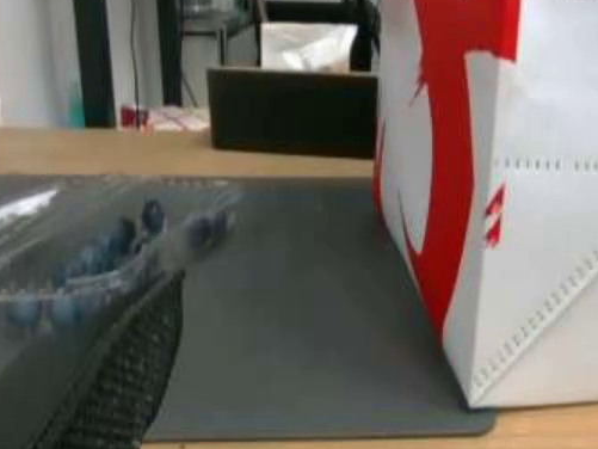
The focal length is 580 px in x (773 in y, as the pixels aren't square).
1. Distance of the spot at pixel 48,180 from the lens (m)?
0.630m
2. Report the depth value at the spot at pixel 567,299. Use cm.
26.3cm
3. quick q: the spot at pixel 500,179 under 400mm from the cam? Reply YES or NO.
YES
